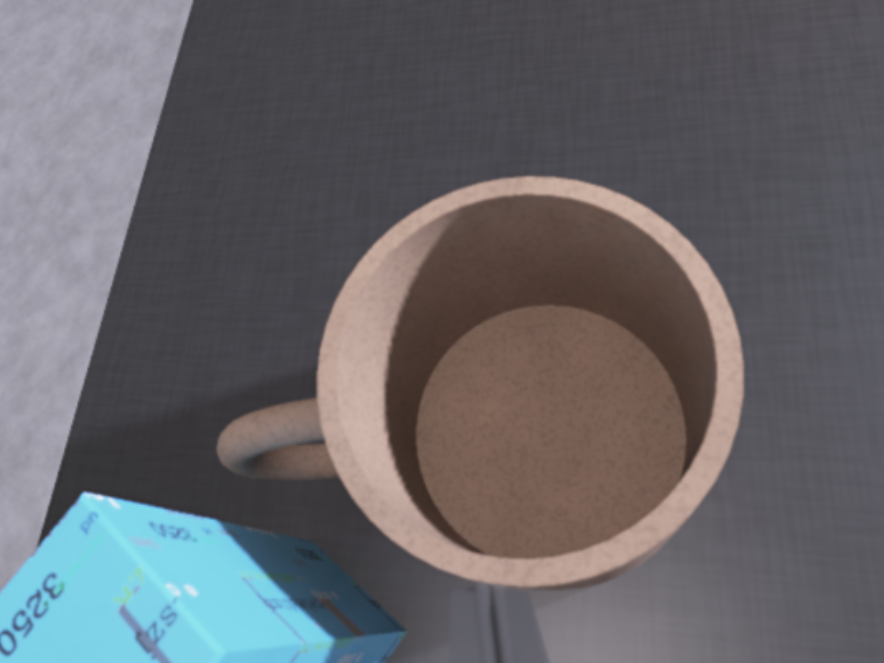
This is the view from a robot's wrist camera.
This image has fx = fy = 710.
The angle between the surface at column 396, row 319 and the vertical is 0°.
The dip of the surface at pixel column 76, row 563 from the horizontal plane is 0°.
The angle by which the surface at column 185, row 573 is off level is 90°.
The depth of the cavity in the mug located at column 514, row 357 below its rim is 6.7 centimeters.
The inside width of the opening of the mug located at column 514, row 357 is 7.8 centimeters.
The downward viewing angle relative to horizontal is 66°.
